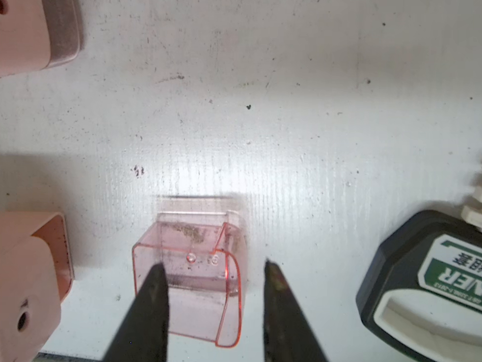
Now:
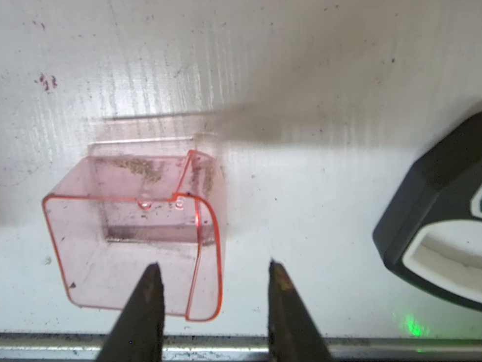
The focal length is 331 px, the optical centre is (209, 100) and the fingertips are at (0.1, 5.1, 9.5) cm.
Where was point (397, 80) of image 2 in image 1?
[361, 185]
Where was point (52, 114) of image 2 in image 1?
[137, 191]
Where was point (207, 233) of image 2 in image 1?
[233, 286]
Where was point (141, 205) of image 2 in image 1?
[188, 259]
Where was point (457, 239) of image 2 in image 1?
[422, 310]
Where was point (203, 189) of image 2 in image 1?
[231, 250]
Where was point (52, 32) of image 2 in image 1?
[146, 141]
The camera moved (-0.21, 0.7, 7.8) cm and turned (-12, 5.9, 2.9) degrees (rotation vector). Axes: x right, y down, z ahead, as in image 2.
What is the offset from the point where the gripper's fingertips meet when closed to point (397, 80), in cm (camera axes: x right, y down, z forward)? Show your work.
In image 1: (361, 185)
Lens distortion: small
Corrected for the turn = (361, 185) rotated by (12, -5.9, -2.9) degrees = (320, 106)
Shift in x = 320 − 397 = -77 px
Pixels from centre = 320 − 209 = 111 px
Depth = (focal length × move right − pixels from centre × move ahead) ÷ shift = (331 × (-0.21) − 111 × 7.8) ÷ (-77) = (-69.51 − 865.8) ÷ (-77) = -935.31 ÷ (-77) = 12.1 cm
Right of the camera = (x − centre x) × depth ÷ focal length = (397 − 209) × 12.1 ÷ 331 = 6.9 cm
Down from the camera = (y − centre y) × depth ÷ focal length = (80 − 100) × 12.1 ÷ 331 = -0.7 cm
Offset = (right, down, depth) − fingertips = (6.9, -0.7, 12.1) − (0.1, 5.1, 9.5) = (6.8, -5.8, 2.6) cm
Between the fingers? no
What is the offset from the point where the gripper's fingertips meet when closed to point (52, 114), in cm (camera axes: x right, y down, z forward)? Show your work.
In image 1: (137, 191)
Lens distortion: small
Corrected for the turn = (137, 191) rotated by (12, -5.9, -2.9) degrees = (107, 125)
Shift in x = 107 − 52 = 55 px
Pixels from centre = 107 − 209 = -102 px
Depth = (focal length × move right − pixels from centre × move ahead) ÷ shift = (331 × (-0.21) − (-102) × 7.8) ÷ 55 = (-69.51 − (-795.6)) ÷ 55 = 726.09 ÷ 55 = 13.2 cm
Right of the camera = (x − centre x) × depth ÷ focal length = (52 − 209) × 13.2 ÷ 331 = -6.3 cm
Down from the camera = (y − centre y) × depth ÷ focal length = (114 − 100) × 13.2 ÷ 331 = 0.6 cm
Offset = (right, down, depth) − fingertips = (-6.3, 0.6, 13.2) − (0.1, 5.1, 9.5) = (-6.4, -4.5, 3.7) cm
Between the fingers? no
